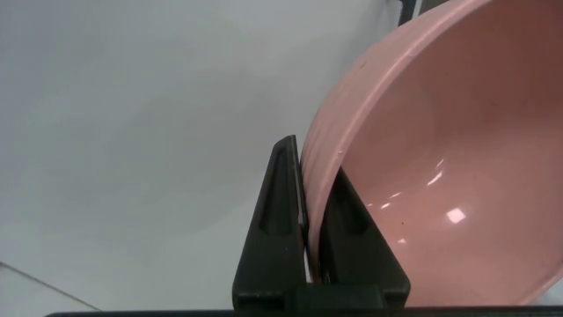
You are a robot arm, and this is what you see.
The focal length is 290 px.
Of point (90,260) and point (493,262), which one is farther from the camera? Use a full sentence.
Of the two, point (493,262) and point (90,260), the farther is point (90,260).
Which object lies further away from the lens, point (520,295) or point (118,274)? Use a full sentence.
Of point (520,295) and point (118,274), the more remote from the camera is point (118,274).
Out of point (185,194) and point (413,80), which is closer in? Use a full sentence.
Weighing point (185,194) against point (413,80) for camera distance, the nearer is point (413,80).
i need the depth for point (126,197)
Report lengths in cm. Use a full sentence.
The z-distance from the camera to point (126,197) is 22.2 centimeters.
